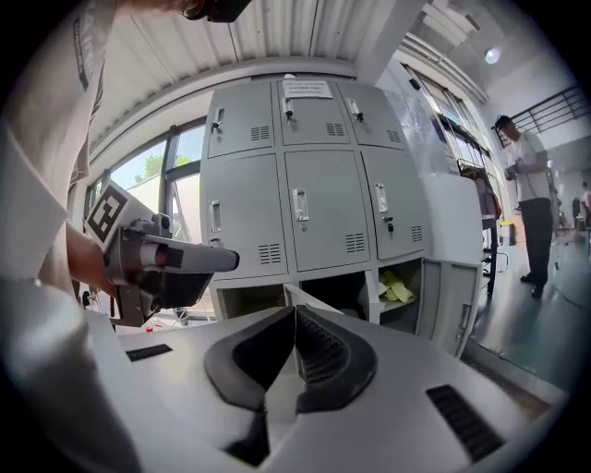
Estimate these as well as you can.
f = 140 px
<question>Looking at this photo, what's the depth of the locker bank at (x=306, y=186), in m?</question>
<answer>In this image, the depth of the locker bank at (x=306, y=186) is roughly 0.455 metres.</answer>
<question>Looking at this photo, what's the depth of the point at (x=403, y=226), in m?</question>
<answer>In this image, the depth of the point at (x=403, y=226) is roughly 0.463 metres.</answer>
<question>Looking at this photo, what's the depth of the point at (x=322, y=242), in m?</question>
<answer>In this image, the depth of the point at (x=322, y=242) is roughly 0.454 metres.</answer>
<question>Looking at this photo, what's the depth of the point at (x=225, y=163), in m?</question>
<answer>In this image, the depth of the point at (x=225, y=163) is roughly 0.441 metres.</answer>
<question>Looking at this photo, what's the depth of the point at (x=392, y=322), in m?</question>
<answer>In this image, the depth of the point at (x=392, y=322) is roughly 0.648 metres.</answer>
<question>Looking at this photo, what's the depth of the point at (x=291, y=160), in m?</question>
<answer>In this image, the depth of the point at (x=291, y=160) is roughly 0.455 metres.</answer>
